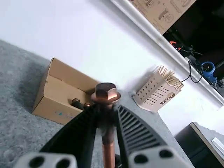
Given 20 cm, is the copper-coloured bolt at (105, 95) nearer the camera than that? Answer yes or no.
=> yes
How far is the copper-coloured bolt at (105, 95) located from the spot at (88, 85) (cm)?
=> The distance is about 35.6 cm.
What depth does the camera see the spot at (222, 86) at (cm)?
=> Looks like 115.4 cm.
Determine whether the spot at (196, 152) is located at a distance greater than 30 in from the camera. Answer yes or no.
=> yes
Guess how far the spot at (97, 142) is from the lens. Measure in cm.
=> Its depth is about 34.6 cm.
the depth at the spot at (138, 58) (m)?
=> Close to 0.610 m.
